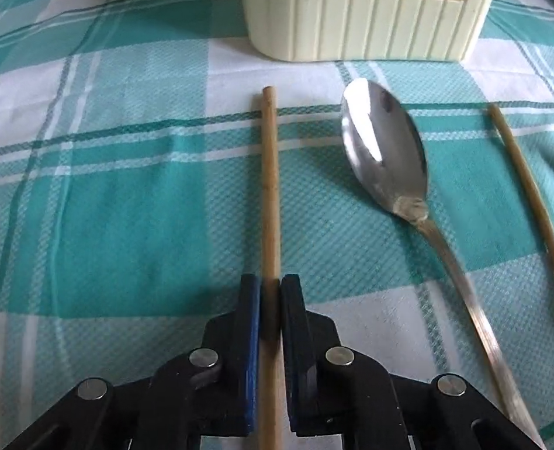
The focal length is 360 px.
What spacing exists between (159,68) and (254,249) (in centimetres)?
13.2

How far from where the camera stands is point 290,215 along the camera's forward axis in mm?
145

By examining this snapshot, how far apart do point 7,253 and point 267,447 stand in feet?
0.447

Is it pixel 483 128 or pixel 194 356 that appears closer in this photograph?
pixel 194 356

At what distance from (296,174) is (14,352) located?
0.143m

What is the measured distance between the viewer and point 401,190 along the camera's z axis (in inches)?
5.69

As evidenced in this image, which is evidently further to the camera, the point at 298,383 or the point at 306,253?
the point at 306,253

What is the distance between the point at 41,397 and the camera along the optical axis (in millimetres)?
103

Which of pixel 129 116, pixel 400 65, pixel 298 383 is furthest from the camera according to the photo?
pixel 400 65

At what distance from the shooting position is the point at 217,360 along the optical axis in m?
0.079

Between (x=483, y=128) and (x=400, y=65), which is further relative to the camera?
(x=400, y=65)

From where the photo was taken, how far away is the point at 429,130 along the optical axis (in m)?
0.172

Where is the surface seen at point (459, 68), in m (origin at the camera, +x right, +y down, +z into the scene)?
(0.125, -0.103, 0.205)

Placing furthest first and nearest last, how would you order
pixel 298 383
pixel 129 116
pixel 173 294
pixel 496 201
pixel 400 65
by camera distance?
1. pixel 400 65
2. pixel 129 116
3. pixel 496 201
4. pixel 173 294
5. pixel 298 383

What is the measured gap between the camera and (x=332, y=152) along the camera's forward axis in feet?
0.533

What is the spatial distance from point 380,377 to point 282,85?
0.160 m

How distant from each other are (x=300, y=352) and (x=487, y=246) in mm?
105

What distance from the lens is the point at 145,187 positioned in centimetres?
15.1

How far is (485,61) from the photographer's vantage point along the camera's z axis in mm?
212

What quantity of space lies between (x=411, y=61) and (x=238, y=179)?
0.144 m

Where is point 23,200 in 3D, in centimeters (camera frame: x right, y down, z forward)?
(-12.4, -0.9, 14.5)

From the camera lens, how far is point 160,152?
6.34 inches

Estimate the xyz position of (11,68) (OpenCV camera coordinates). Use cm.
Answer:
(-20.5, -11.6, 20.3)
